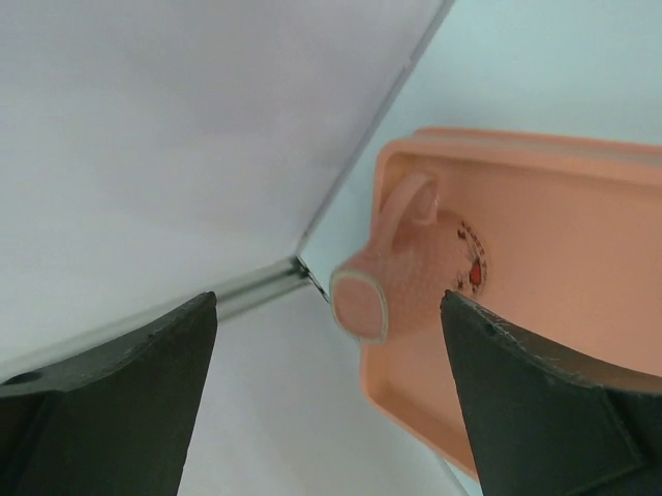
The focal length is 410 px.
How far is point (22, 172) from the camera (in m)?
0.18
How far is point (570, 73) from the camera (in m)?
0.20
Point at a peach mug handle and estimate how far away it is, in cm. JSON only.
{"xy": [380, 245], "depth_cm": 21.9}
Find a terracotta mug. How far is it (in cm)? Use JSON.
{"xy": [421, 252], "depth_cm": 22.3}
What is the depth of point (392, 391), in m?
0.35
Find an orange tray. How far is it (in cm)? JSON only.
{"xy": [564, 211], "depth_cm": 21.2}
